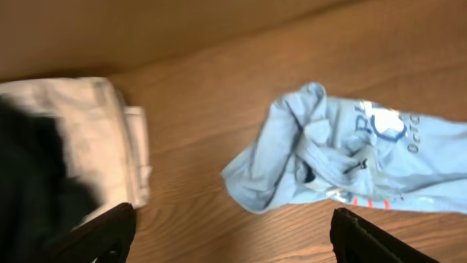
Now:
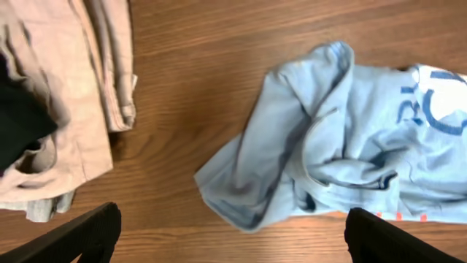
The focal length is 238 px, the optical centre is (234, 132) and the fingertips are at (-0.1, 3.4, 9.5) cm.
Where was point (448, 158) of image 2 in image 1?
[391, 157]
